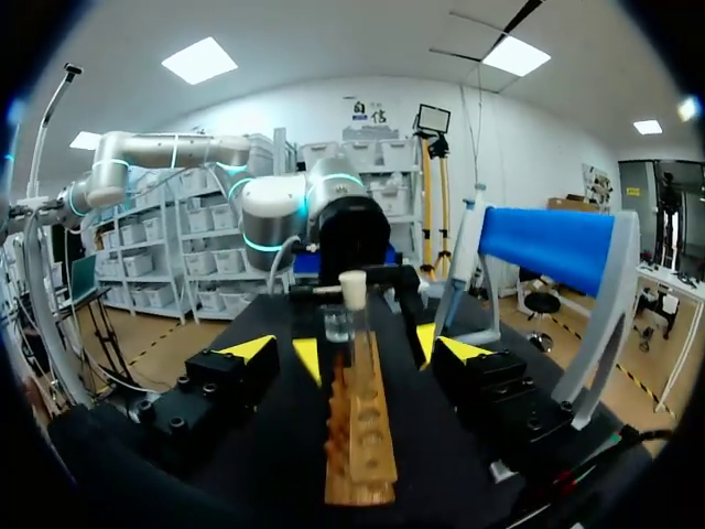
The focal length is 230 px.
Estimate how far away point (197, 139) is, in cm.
46.5
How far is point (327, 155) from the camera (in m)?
1.746
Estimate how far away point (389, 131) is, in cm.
221.0
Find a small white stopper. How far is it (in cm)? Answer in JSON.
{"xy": [354, 281], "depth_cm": 17.6}
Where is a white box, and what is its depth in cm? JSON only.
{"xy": [199, 263], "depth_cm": 188.4}
